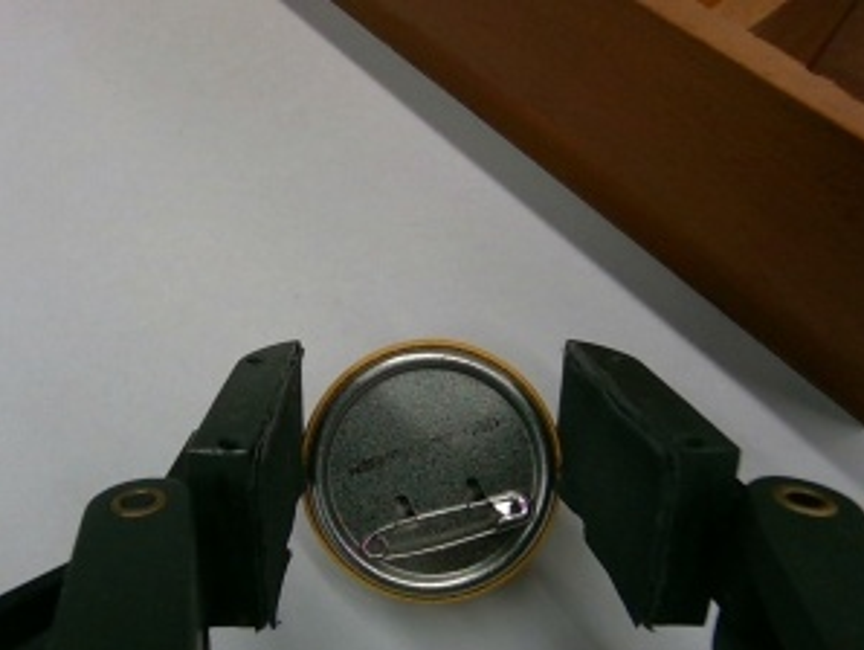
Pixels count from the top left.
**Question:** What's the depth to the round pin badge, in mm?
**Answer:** Approximately 92mm

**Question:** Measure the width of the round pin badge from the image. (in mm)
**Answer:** Approximately 36mm

